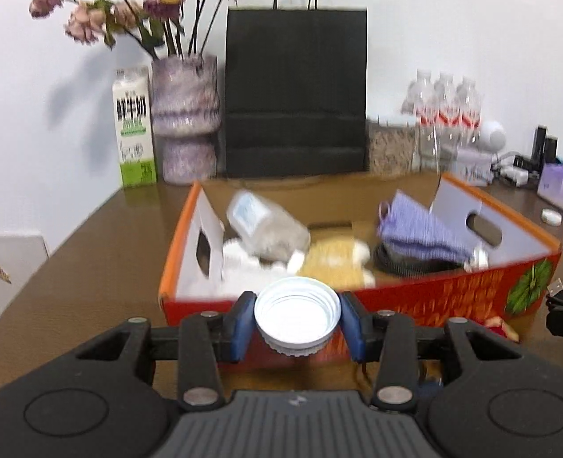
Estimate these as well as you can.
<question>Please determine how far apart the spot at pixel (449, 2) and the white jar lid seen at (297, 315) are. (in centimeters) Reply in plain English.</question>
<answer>distance from the spot at pixel (449, 2) to the white jar lid seen at (297, 315) is roughly 81.8 centimeters</answer>
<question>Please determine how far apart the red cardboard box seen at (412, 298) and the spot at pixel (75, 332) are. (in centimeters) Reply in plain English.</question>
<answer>distance from the red cardboard box seen at (412, 298) to the spot at pixel (75, 332) is roughly 28.6 centimeters</answer>
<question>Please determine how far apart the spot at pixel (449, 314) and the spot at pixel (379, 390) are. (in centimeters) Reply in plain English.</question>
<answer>distance from the spot at pixel (449, 314) to the spot at pixel (379, 390) is roughly 19.7 centimeters</answer>
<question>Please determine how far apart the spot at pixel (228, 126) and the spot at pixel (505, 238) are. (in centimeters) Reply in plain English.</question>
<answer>distance from the spot at pixel (228, 126) to the spot at pixel (505, 238) is roughly 48.8 centimeters</answer>
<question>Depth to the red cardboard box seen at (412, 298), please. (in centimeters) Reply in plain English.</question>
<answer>The z-distance from the camera to the red cardboard box seen at (412, 298) is 20.7 centimeters.</answer>
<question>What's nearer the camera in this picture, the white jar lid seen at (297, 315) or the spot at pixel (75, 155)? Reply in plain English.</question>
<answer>The white jar lid seen at (297, 315) and the spot at pixel (75, 155) differ in depth, and the closer of them is the white jar lid seen at (297, 315).</answer>
